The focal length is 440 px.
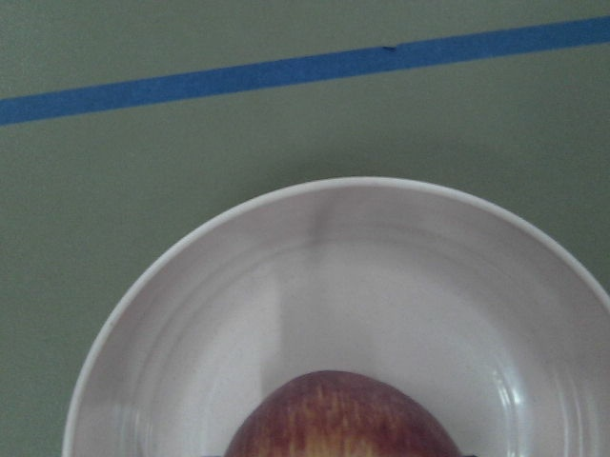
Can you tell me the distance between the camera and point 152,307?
15.4cm

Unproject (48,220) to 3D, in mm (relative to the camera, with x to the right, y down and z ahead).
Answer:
(-101, -4, 174)

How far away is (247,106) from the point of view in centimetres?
17.3

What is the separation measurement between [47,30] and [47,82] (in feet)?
0.07

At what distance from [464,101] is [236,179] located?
0.09 m

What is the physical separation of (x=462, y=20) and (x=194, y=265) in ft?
0.45

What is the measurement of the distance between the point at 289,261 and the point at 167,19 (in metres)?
0.11

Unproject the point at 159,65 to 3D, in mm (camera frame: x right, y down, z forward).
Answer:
(-57, -65, 173)

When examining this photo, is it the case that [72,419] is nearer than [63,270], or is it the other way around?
[72,419]

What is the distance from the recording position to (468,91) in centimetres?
17.2

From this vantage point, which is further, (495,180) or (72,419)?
(495,180)

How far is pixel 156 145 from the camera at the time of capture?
0.569ft

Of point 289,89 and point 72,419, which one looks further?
point 289,89

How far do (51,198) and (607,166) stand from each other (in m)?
0.22

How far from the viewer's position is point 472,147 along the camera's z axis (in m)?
0.17

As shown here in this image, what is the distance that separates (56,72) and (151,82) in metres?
0.04

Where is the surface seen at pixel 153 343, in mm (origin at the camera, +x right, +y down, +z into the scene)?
(-55, 41, 161)

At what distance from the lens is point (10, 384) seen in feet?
0.58

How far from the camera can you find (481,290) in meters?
0.16

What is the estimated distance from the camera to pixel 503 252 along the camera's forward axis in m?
0.15

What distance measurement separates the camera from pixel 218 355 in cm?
17.0
